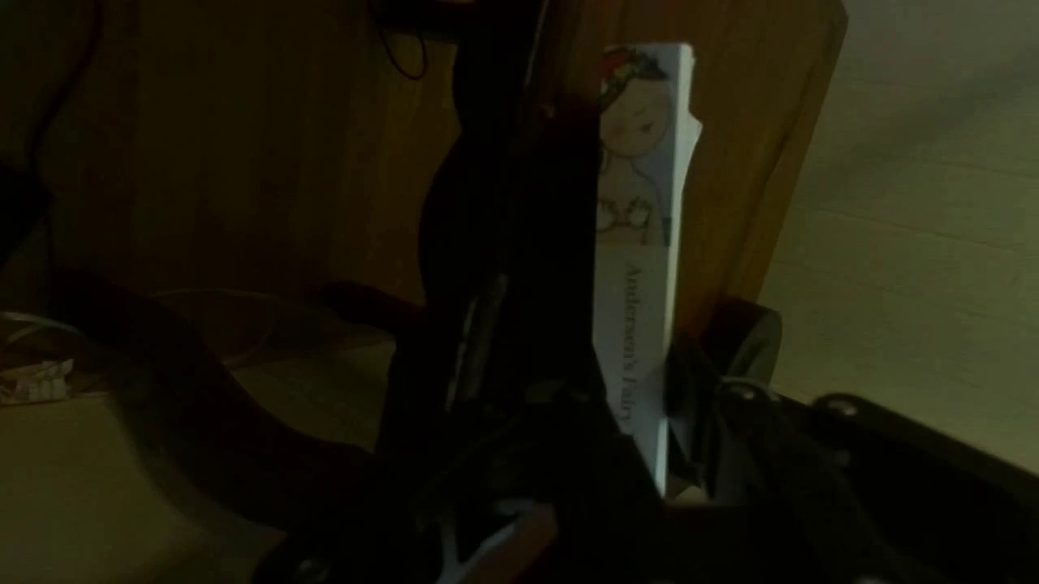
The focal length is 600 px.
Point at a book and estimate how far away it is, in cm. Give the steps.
Position in the image: (651, 126)
Edges: (595, 266), (676, 268)
Span in pixels = √((676 - 595)² + (268 - 266)²) = 81 px
Physical span ≈ 2.1 cm
Distance from the camera = focal length · physical span / span in pixels = 600 · 2.1 / 81 = 15.6 cm
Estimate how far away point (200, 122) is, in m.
0.61
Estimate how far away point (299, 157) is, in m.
0.71
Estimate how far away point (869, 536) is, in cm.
7.7
